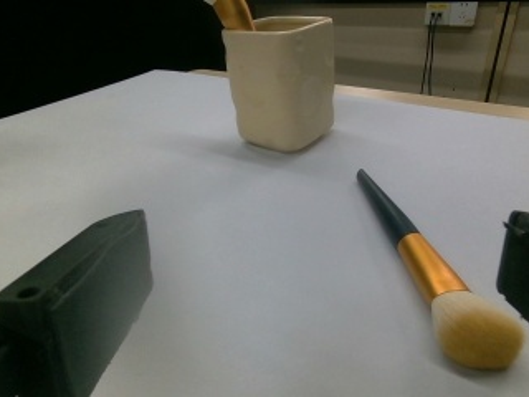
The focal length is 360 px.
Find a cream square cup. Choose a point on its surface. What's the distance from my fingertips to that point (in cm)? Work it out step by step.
Where the fingertips would meet: pixel (318, 218), depth ≈ 11.2 cm
Cream square cup: pixel (280, 80), depth ≈ 29.9 cm
Ahead = object depth − fingertip depth = 29.9 − 11.2 = 18.7 cm
Right of the fingertips ≈ -1.7 cm
Down from the fingertips ≈ -10.4 cm
Total distance = √(ahead² + right² + down²) = √(18.7² + (-1.7)² + (-10.4)²) = 21.5 cm
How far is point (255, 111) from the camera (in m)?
0.331
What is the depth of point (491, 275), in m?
0.199
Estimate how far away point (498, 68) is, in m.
1.292
